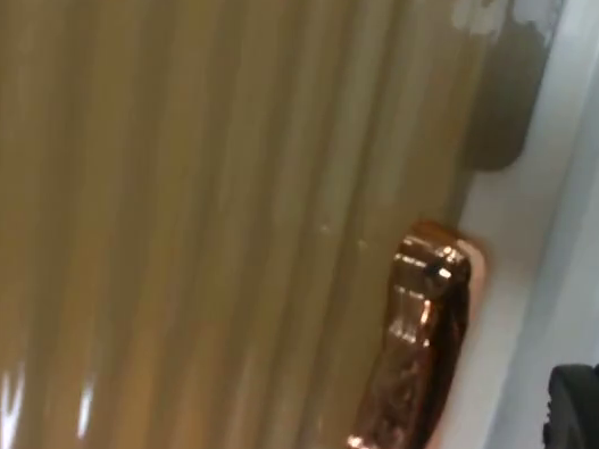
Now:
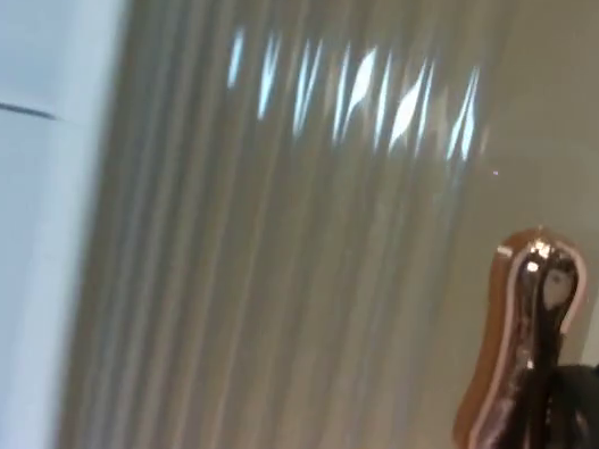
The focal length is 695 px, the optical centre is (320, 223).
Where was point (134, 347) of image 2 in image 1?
out of view
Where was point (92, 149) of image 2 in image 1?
out of view
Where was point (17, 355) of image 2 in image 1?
out of view
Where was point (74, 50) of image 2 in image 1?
out of view
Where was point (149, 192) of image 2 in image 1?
out of view
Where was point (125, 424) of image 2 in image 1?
out of view
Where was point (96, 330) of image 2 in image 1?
out of view
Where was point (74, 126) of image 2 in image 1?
out of view
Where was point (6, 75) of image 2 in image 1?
out of view
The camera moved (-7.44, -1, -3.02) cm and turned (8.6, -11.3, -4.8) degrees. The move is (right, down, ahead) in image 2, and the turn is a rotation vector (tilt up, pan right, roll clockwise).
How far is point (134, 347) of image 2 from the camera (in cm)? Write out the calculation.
In image 1: out of view, so can't triangulate
Estimated depth ≈ 45.9 cm
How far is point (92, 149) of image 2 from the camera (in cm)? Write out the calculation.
In image 1: out of view, so can't triangulate
Estimated depth ≈ 44.3 cm
